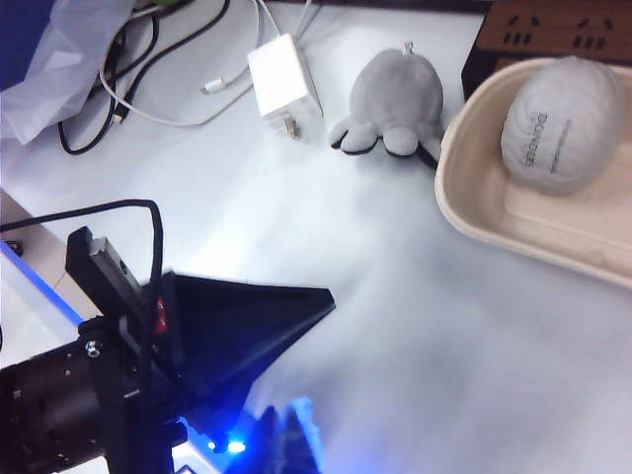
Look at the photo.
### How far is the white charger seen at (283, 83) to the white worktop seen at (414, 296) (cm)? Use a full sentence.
In the real scene, the white charger seen at (283, 83) and the white worktop seen at (414, 296) are separated by 19.3 cm, point to point.

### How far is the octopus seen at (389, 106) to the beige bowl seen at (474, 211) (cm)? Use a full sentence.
In the real scene, the octopus seen at (389, 106) and the beige bowl seen at (474, 211) are separated by 8.5 cm, point to point.

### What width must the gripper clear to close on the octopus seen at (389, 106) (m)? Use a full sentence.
The octopus seen at (389, 106) has a width of 0.058 m.

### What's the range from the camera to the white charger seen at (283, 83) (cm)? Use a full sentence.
The range from the camera to the white charger seen at (283, 83) is 35.4 cm.

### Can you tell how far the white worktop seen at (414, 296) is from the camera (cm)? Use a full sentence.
The z-distance from the camera to the white worktop seen at (414, 296) is 29.6 cm.

